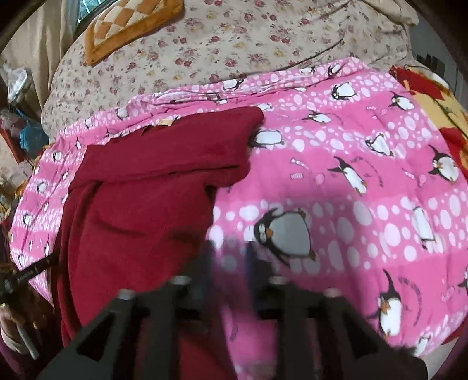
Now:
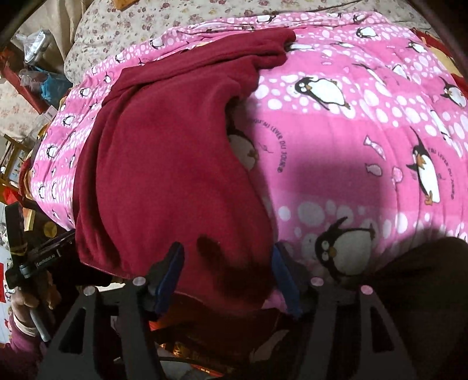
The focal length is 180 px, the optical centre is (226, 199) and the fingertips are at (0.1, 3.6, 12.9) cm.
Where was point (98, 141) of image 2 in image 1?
[67, 244]
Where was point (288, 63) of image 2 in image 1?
[250, 179]
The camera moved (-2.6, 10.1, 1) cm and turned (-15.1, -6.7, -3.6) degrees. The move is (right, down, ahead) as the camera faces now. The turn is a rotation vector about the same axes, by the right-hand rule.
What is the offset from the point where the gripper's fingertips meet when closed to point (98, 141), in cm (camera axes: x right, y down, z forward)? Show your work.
Match in image 1: (67, 244)
Lens distortion: too large to triangulate
Estimated depth ≈ 22.5 cm
Right of the camera ≈ -20.7 cm
Down from the camera ≈ -9.5 cm
Offset = (right, down, depth) - fingertips = (-20.7, -9.5, 22.5) - (0.1, 3.6, 12.9) = (-20.8, -13.1, 9.6) cm
Between the fingers? no
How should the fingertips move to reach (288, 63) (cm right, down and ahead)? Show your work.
Match in image 1: (250, 179)
Lens distortion: too large to triangulate
Estimated depth ≈ 16.6 cm
Right of the camera ≈ 7.7 cm
Down from the camera ≈ -17.0 cm
Offset = (right, down, depth) - fingertips = (7.7, -17.0, 16.6) - (0.1, 3.6, 12.9) = (7.6, -20.6, 3.7) cm
Between the fingers? no
